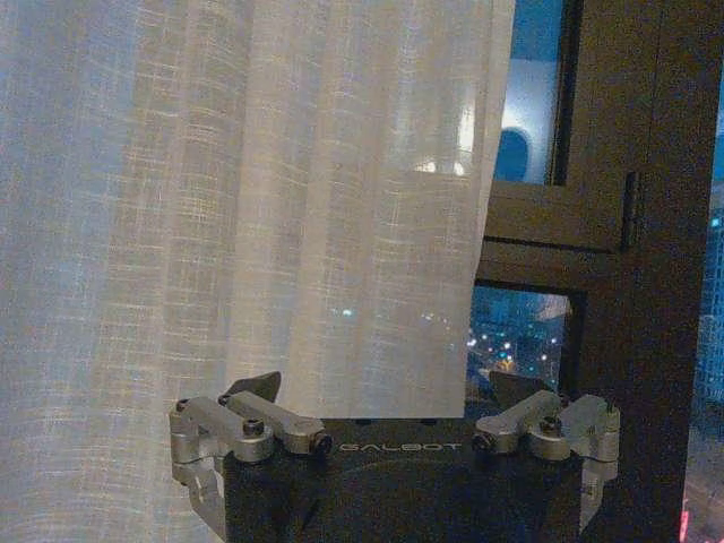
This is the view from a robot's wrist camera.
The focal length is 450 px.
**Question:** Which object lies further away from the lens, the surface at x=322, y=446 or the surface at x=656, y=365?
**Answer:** the surface at x=656, y=365

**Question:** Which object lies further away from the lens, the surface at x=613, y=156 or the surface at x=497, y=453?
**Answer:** the surface at x=613, y=156

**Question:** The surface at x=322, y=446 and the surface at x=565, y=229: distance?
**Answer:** roughly 0.419 m

